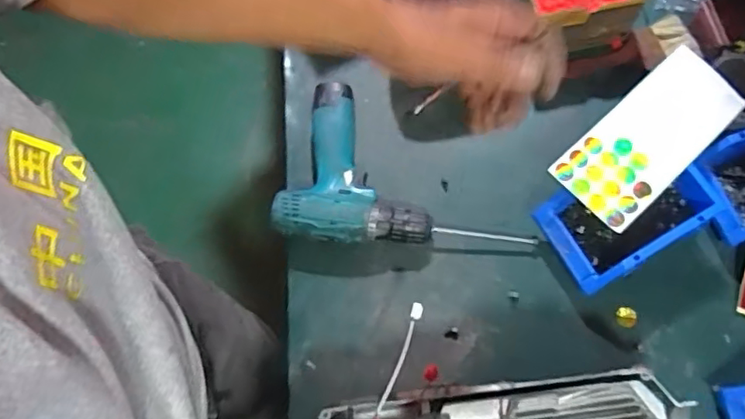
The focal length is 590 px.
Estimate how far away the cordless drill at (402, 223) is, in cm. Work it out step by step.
Edge pixels: (324, 82), (527, 247)
Real size ≈ 31.8 cm
Size in pixels = √((527 - 324)² + (247 - 82)²) = 262 px
Depth = focal length · real size / size in pixels = 590 · 31.8 / 262 = 71.6 cm
